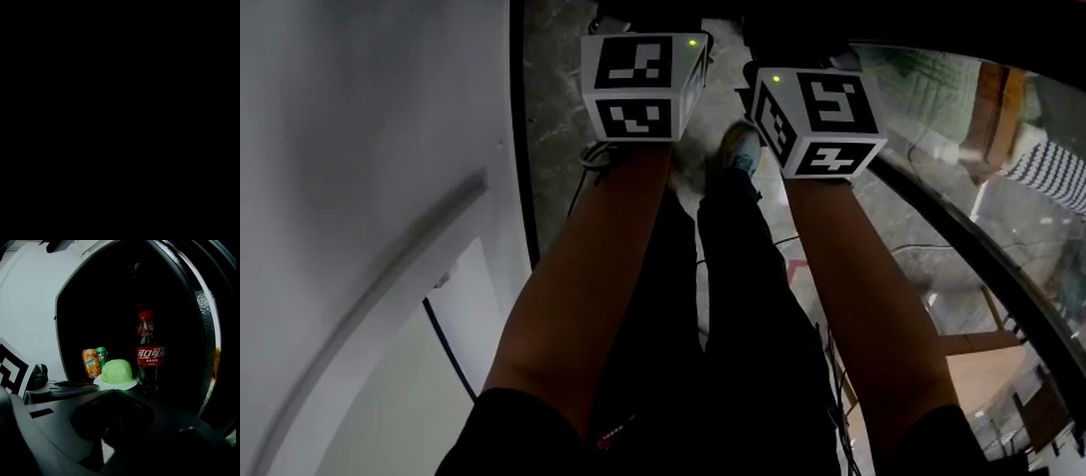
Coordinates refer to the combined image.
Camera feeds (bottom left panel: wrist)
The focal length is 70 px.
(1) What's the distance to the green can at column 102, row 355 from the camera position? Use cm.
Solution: The estimated depth of the green can at column 102, row 355 from the camera is 29.6 centimeters.
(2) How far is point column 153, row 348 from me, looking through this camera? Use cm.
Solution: The range from the camera to point column 153, row 348 is 10.1 centimeters.
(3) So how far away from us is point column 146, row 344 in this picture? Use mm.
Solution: In camera coordinates, point column 146, row 344 has a depth of 108 millimeters.
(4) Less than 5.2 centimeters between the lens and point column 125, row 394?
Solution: Nope.
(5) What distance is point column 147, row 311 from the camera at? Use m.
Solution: The estimated depth of point column 147, row 311 from the camera is 0.104 meters.
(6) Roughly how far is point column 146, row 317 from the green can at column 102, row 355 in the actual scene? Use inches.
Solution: Measured point to point, point column 146, row 317 and the green can at column 102, row 355 are 9.1 inches apart.
